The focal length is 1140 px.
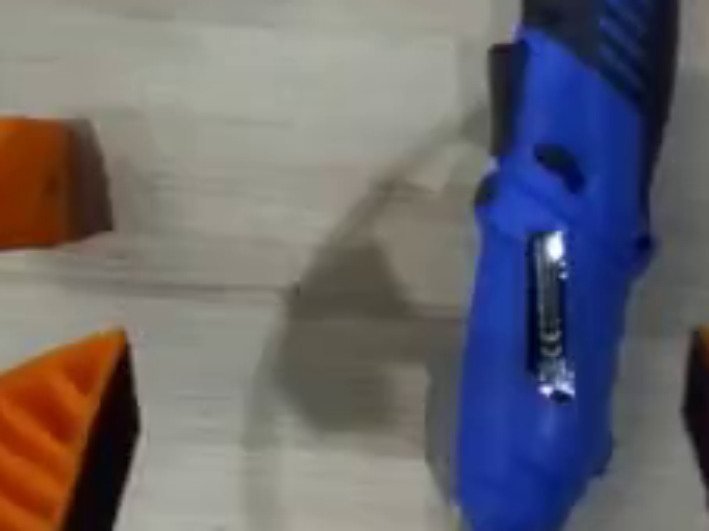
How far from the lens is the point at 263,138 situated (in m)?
0.373

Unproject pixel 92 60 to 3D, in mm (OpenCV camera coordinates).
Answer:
(-85, -66, 377)

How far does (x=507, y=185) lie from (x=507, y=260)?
0.071 feet

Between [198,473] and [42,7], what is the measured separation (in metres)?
0.161

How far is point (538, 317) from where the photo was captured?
325 mm

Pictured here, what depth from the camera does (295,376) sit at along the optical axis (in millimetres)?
376

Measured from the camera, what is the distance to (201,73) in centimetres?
37.4

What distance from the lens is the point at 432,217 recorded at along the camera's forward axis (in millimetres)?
369

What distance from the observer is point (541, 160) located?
32.7cm

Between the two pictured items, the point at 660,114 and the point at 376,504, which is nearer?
the point at 660,114

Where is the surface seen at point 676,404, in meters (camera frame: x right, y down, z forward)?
(0.104, 0.045, 0.365)

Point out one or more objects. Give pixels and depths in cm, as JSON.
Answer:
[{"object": "screwdriver", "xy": [563, 226], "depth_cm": 32.5}]

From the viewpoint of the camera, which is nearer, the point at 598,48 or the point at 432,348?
the point at 598,48

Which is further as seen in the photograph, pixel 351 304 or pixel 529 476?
pixel 351 304

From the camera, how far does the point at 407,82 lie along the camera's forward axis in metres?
0.368

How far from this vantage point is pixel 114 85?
376 millimetres

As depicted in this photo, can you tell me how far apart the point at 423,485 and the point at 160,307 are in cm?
10.5

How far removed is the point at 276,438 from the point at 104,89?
0.128 m
